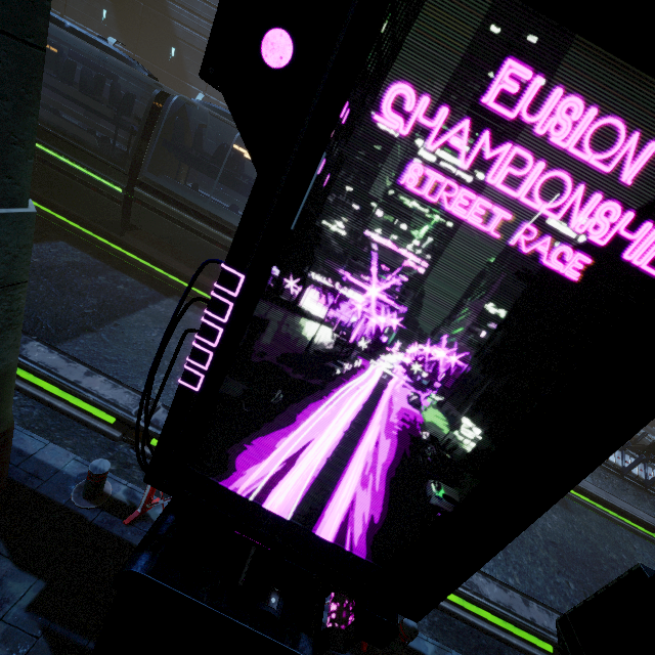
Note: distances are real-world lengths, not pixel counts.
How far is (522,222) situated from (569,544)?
13.5 metres

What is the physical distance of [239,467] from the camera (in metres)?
2.00

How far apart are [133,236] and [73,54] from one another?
20.9ft

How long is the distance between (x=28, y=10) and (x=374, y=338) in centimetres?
290

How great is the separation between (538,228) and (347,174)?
0.80 metres

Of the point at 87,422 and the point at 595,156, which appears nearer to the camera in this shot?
the point at 595,156

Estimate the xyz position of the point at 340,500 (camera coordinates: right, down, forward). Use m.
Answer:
(0.08, 1.04, 1.96)

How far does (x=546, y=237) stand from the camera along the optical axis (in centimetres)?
132

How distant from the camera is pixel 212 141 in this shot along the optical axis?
26.1 meters

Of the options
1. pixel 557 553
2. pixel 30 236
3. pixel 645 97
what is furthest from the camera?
pixel 557 553

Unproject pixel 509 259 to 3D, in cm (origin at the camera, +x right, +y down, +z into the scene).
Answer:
(76, -28, 137)

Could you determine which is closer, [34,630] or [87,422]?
[34,630]

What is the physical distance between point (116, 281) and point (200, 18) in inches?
952

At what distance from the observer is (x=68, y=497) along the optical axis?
4285 mm

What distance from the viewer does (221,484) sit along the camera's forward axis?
2062mm

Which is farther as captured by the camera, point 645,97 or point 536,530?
point 536,530

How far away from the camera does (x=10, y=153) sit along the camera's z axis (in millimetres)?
2305

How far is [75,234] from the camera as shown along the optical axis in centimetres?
1230

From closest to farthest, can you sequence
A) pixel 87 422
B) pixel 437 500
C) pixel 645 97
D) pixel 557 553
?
pixel 645 97, pixel 437 500, pixel 87 422, pixel 557 553

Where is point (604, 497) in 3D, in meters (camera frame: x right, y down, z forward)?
(10.72, 6.60, 12.68)

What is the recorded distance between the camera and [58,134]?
10352 mm

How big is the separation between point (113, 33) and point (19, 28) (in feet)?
111

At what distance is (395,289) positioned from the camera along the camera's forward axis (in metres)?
1.48
